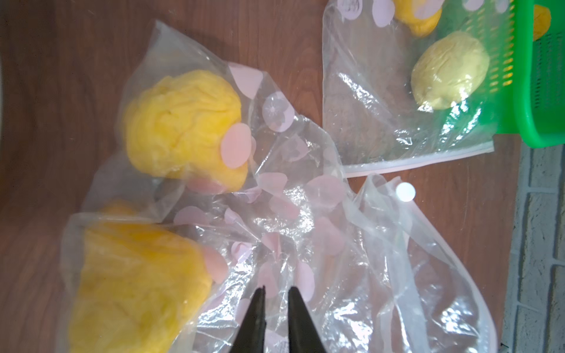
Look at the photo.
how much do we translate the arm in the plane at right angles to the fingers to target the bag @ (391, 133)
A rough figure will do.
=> 14 centimeters to the right and 3 centimeters up in the tool frame.
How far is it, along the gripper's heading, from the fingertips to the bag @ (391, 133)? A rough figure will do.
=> It's 18 centimeters.
